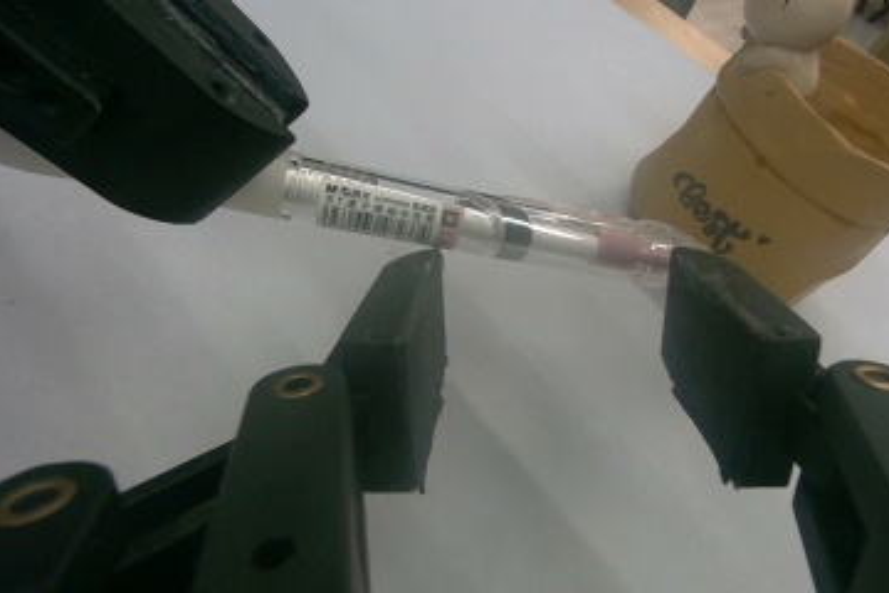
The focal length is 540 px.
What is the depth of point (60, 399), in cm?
11.9
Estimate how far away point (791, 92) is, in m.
0.150
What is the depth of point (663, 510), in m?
0.149
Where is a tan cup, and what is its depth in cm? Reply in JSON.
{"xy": [788, 174], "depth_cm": 15.6}
